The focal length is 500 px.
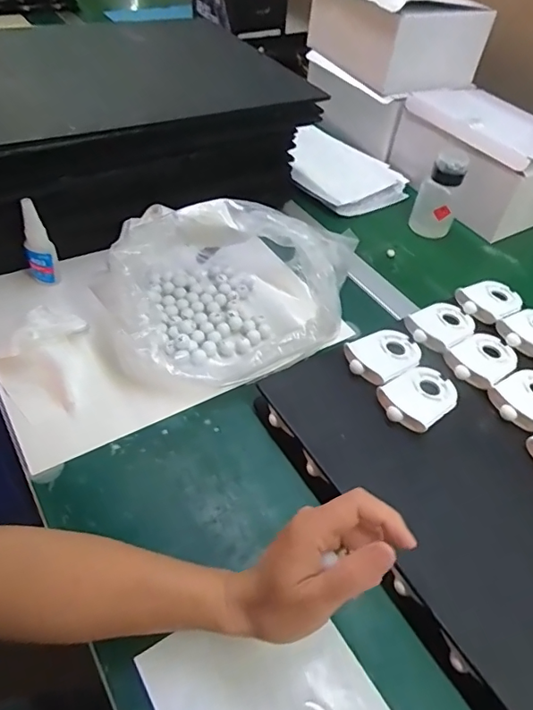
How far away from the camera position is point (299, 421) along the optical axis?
48.3 centimetres

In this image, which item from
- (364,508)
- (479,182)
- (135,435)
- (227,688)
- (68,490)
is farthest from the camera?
(479,182)

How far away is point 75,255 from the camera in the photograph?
2.111ft

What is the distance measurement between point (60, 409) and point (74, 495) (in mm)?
91

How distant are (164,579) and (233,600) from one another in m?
0.051

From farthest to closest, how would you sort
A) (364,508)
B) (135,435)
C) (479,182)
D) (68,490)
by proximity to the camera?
1. (479,182)
2. (135,435)
3. (68,490)
4. (364,508)

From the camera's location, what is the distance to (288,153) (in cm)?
74.3

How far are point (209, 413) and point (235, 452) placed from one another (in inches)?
2.00

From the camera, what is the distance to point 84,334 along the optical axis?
557 millimetres

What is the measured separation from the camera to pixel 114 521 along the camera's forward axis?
1.357 feet

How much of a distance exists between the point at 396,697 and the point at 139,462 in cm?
27.4

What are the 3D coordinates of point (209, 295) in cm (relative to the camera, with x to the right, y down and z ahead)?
(-6.9, -7.2, 60.6)

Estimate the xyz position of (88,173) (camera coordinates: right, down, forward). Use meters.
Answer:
(-0.199, -0.203, 0.561)

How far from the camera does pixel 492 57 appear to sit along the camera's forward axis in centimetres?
175.7

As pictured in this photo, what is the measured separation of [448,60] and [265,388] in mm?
688

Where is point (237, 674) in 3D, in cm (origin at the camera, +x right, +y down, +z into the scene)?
(-2.1, 23.1, 36.2)

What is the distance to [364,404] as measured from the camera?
496mm

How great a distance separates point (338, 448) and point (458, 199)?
476 mm

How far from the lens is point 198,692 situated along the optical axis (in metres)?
0.351

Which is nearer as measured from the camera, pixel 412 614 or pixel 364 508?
pixel 364 508

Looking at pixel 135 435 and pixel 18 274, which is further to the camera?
pixel 18 274

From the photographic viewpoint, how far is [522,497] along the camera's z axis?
453 millimetres

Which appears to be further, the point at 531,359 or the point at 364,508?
the point at 531,359
